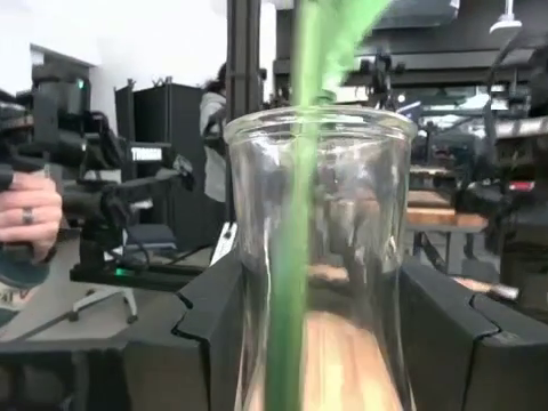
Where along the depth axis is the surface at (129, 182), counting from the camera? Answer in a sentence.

As far as I can tell, the surface at (129, 182) is 0.632 m from the camera.

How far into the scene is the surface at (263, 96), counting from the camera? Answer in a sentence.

The distance from the camera to the surface at (263, 96) is 0.486 m.

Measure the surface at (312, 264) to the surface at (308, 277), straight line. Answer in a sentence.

The estimated distance from the surface at (308, 277) to the surface at (312, 264) is 0.003 m.

